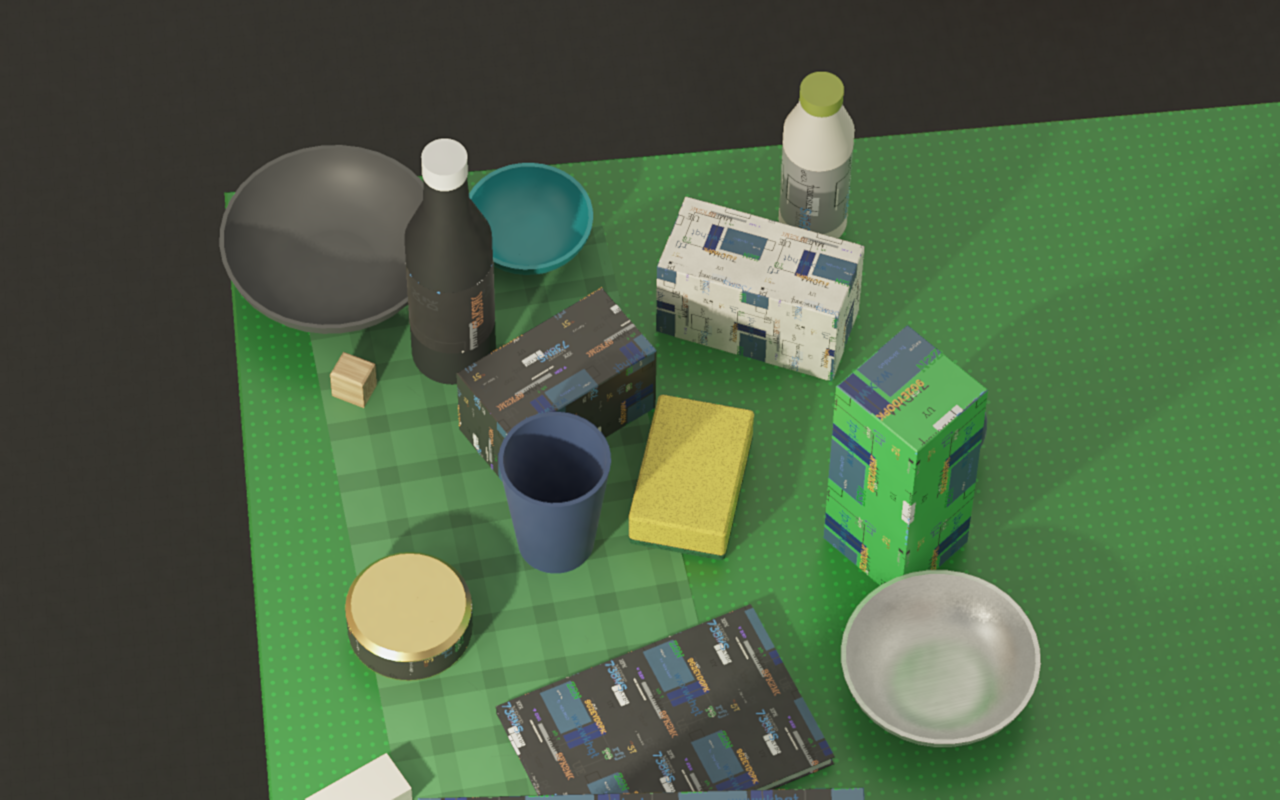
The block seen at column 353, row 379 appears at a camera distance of 3.08m.
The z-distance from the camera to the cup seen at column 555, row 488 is 3.04m.
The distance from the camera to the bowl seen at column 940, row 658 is 2.99m.
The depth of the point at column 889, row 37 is 4.15m.
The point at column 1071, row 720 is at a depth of 2.97m.
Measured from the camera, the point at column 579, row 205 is 3.18m away.
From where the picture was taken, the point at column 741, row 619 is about 3.00m away.
